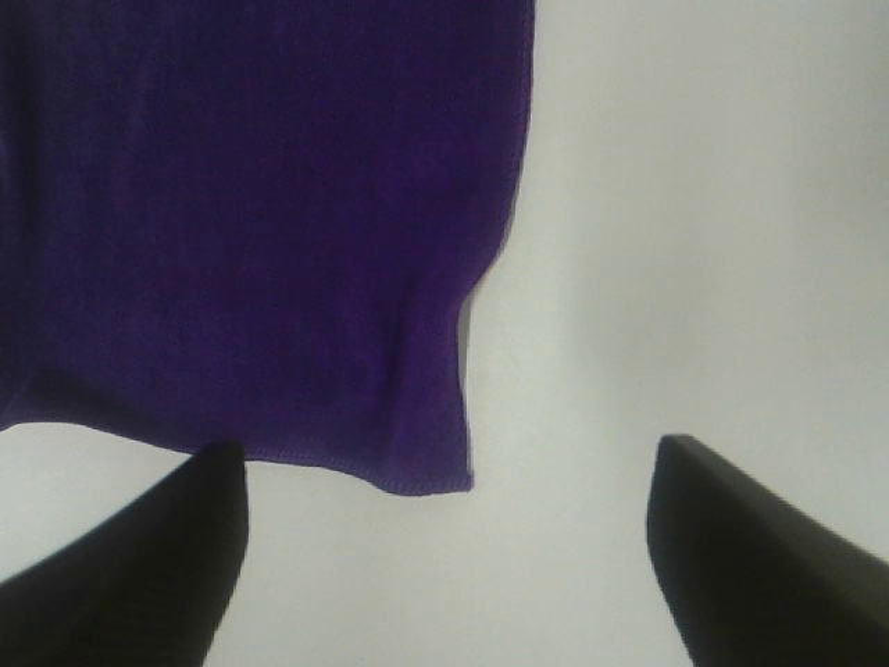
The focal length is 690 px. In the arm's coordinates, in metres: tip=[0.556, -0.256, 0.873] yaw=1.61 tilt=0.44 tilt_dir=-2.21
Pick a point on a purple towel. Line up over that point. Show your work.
Purple towel: pixel (257, 193)
Going straight down, the gripper lands at: (563, 369)
Gap right in the picture ≈ -0.117 m
Gap up in the picture ≈ 0.062 m
Picture right, in the arm's axes = (cos(yaw), sin(yaw)) = (cos(1.61), sin(1.61)) = (-0.039, 0.999)
Picture up, in the arm's axes = (-sin(yaw), cos(yaw)) = (-0.999, -0.039)
Move = gap right × picture right + gap up × picture up = -0.117 × (-0.039, 0.999) + 0.062 × (-0.999, -0.039) = (-0.057, -0.119) m
Goal = tip + move = (0.556, -0.256) + (-0.057, -0.119) = (0.499, -0.375) m
Distance to move = √((-0.057)² + (-0.119)²) = 0.132 m
Lined up before the move (within 0.02 m)? 0.132 ≥ 0.02, so no
